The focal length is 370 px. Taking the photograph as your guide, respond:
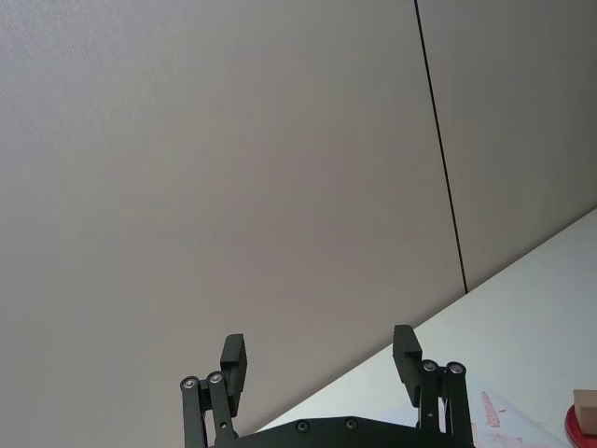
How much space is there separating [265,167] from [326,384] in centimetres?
28.3

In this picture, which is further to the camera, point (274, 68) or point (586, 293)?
point (586, 293)

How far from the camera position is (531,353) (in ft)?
1.228

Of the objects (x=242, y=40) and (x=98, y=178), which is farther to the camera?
(x=242, y=40)

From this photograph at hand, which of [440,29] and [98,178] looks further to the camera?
[440,29]

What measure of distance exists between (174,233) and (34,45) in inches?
7.04

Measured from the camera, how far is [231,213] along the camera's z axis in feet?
1.203

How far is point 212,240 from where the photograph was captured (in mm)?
362

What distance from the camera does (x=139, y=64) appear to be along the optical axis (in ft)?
0.998

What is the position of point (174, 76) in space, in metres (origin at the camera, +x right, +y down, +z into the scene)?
(-0.107, -0.130, 0.318)

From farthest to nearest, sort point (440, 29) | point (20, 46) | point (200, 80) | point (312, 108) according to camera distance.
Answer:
point (440, 29), point (312, 108), point (200, 80), point (20, 46)

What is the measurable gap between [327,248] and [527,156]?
1.271 feet

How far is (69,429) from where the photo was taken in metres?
0.330

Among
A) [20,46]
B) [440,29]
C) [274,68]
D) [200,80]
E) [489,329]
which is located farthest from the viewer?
[440,29]

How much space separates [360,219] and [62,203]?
307mm

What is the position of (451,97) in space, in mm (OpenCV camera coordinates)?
(201, -168, 479)

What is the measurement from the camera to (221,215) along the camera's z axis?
0.362 metres

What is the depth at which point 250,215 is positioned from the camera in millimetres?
376

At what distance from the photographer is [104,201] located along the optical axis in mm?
311

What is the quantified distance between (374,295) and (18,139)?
1.322ft

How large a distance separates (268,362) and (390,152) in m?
0.288

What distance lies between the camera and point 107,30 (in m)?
0.289

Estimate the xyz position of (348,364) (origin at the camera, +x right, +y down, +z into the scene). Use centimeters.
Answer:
(6.6, 18.0, 47.5)
